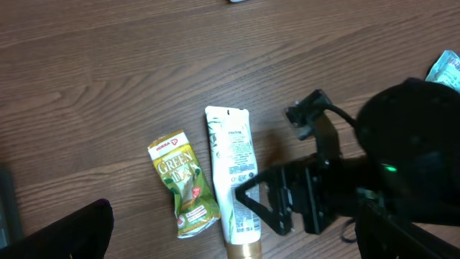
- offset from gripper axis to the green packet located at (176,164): 7.0 cm to the left, 9.9 cm down
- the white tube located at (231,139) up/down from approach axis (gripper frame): 8.2 cm down
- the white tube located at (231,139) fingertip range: 22.9 cm
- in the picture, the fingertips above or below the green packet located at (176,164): below
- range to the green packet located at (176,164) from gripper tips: 21.7 cm
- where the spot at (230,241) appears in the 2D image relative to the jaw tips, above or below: below
